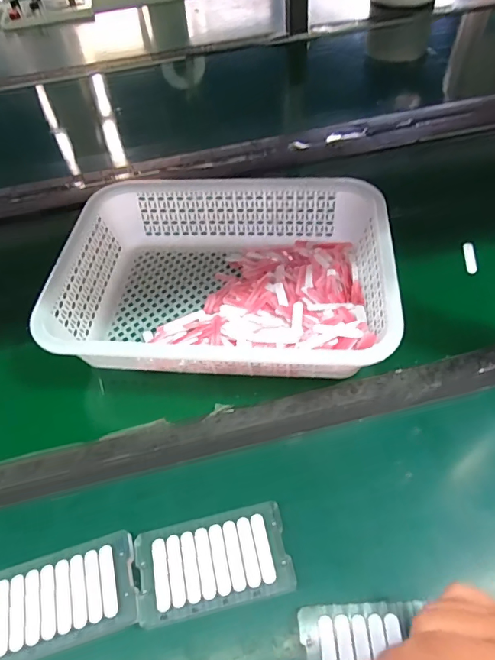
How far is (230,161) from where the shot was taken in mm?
730

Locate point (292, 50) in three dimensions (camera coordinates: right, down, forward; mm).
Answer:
(107, -673, 1083)

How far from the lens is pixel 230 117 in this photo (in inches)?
61.78

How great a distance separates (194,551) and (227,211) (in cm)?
39.9

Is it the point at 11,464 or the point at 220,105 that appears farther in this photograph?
the point at 220,105

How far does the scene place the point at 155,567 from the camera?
363 mm

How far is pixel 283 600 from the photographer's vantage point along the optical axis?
0.347 meters

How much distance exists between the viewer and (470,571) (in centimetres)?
35.7

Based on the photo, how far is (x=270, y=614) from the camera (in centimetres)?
34.3

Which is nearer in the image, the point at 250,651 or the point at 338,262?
the point at 250,651

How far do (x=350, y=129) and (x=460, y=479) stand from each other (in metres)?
0.601

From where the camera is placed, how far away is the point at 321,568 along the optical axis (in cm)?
36.2

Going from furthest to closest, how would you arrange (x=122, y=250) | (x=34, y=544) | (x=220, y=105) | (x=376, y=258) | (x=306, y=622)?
(x=220, y=105)
(x=122, y=250)
(x=376, y=258)
(x=34, y=544)
(x=306, y=622)

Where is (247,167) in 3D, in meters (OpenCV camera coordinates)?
(-0.001, -0.254, 0.705)

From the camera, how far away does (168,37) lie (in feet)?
4.739

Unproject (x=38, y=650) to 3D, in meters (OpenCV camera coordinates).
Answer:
(-0.156, 0.239, 0.335)

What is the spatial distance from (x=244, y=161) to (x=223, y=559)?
57.6 cm

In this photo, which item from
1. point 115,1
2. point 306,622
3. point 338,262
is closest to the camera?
point 306,622

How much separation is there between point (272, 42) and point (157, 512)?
1.073 metres

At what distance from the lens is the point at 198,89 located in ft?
5.130

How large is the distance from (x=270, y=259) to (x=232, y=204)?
0.086 meters

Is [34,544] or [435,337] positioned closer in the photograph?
[34,544]

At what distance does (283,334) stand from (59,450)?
0.828ft
